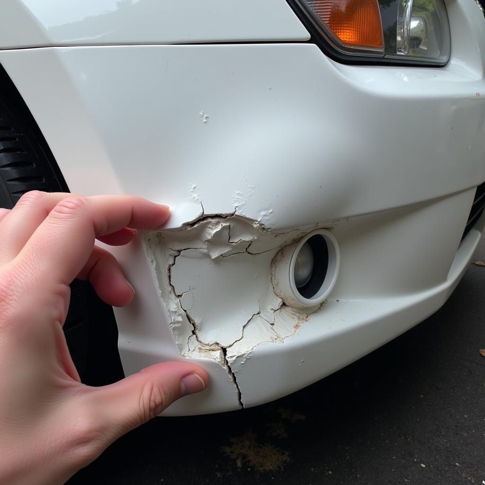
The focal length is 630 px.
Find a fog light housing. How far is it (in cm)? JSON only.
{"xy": [306, 269], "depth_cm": 38.3}
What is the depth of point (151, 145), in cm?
33.1
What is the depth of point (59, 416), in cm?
30.2
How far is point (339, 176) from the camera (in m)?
0.346
